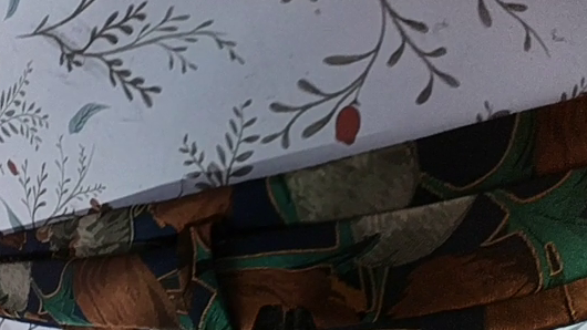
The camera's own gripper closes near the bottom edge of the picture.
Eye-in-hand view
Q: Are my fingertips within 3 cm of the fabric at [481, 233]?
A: no
